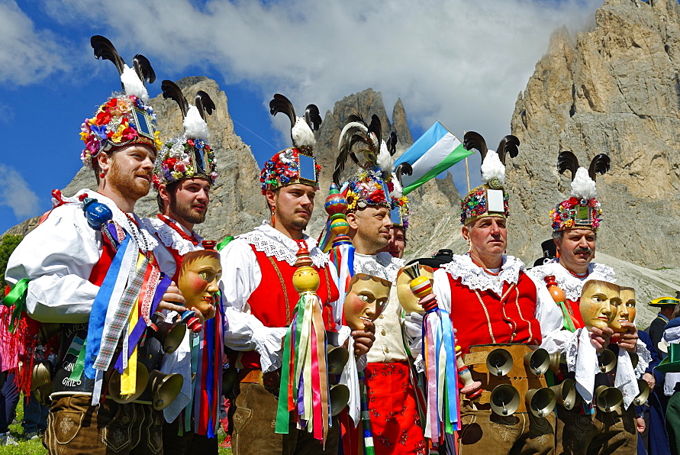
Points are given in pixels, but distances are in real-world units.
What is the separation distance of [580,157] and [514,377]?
222 feet

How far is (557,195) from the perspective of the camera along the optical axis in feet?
200

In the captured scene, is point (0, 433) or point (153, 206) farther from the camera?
point (153, 206)

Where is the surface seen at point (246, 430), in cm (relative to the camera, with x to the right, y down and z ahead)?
(-45, 97, 319)

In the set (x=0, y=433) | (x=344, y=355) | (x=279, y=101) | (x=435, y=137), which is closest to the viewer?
(x=344, y=355)

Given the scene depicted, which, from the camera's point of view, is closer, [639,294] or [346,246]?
[346,246]

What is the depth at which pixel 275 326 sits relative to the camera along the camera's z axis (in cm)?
347

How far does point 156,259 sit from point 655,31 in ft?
257

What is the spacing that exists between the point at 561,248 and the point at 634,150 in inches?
2566

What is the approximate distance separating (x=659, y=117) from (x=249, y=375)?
71.3m

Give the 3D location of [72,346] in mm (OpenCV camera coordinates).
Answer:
(-1086, 482, 2714)

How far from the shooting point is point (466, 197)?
4.68 m

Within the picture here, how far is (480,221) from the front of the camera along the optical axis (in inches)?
176

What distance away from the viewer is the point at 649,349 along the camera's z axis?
7.06 metres

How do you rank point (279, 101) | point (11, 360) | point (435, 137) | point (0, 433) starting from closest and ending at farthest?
point (11, 360) < point (279, 101) < point (435, 137) < point (0, 433)

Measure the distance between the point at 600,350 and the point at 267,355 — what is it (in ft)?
7.51

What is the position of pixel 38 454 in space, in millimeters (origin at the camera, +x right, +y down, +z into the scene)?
(-3264, 2459, 7236)

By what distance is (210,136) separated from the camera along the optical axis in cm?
445

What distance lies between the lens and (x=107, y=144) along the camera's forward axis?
321cm

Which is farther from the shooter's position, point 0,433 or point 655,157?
point 655,157

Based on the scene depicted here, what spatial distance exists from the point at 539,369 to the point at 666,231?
62950 millimetres

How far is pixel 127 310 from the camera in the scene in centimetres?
270

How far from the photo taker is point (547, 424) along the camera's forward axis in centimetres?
394
